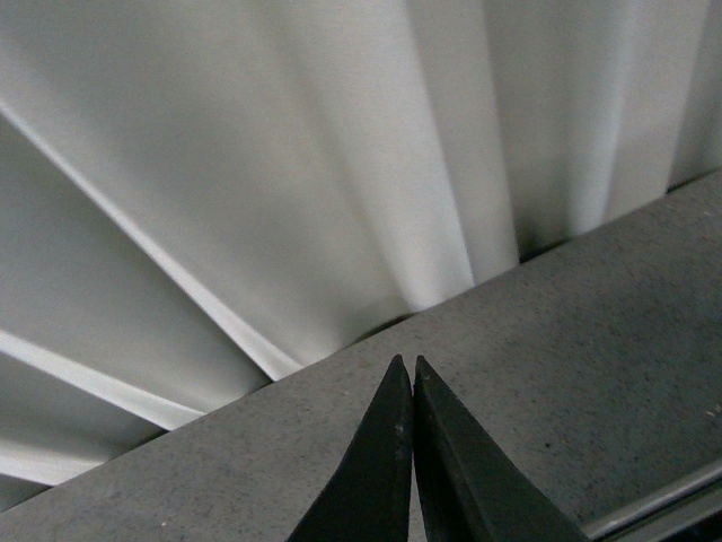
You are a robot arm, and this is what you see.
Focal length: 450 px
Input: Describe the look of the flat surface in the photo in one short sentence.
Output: It is a dark grey, finely speckled surface.
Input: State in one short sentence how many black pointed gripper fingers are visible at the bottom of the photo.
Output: Two black pointed gripper fingers are visible.
Input: How far is the spot at pixel (333, 209) from where the picture was taken? Give it in cm. Roughly is fine.
Output: 38 cm
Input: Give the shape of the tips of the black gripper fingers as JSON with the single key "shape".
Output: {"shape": "pointed"}
